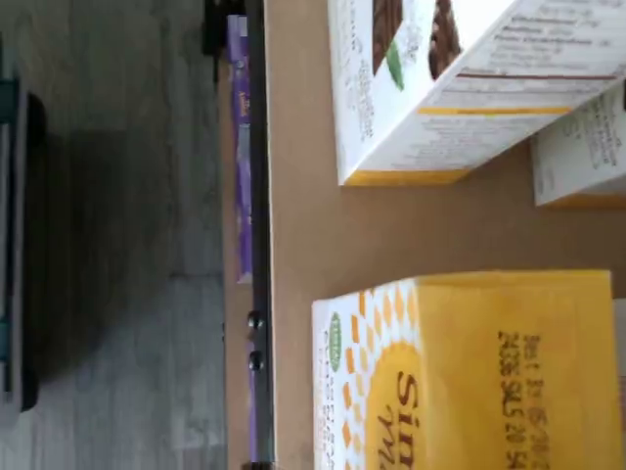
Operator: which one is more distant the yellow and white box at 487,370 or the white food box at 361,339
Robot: The white food box.
